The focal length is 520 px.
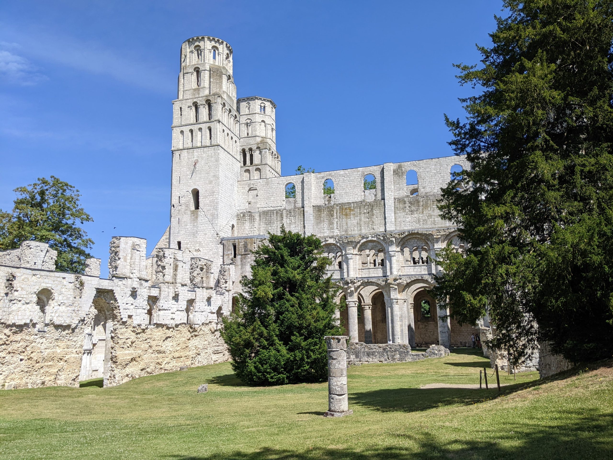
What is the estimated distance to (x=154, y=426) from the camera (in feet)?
39.3

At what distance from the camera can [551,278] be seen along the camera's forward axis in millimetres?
10648

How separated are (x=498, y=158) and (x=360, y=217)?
2485 cm

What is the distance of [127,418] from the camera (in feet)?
44.5

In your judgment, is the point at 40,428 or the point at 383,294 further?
the point at 383,294

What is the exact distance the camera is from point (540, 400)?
953 centimetres

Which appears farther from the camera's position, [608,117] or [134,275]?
[134,275]

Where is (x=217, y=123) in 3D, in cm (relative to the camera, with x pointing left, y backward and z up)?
(697, -4044, 833)

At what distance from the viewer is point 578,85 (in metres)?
12.4

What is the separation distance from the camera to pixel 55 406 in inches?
615

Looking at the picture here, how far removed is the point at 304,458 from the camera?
312 inches

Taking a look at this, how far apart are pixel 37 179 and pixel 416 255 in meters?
25.9

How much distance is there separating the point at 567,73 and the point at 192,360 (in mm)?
22742

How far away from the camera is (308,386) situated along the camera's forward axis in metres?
19.2

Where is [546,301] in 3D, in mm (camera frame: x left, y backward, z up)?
(-4953, -10680, -1470)

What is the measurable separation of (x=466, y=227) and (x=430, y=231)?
75.0 feet

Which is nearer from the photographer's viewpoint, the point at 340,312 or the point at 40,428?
the point at 40,428

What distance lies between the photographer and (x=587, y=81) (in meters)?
12.4

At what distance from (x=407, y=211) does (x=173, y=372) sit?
65.2ft

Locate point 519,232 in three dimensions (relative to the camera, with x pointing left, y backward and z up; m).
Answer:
(-4.87, -11.81, -0.07)

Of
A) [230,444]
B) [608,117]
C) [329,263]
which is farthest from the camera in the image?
[329,263]

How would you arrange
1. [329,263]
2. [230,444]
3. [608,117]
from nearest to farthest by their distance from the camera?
[230,444] < [608,117] < [329,263]

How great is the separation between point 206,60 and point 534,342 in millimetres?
35980
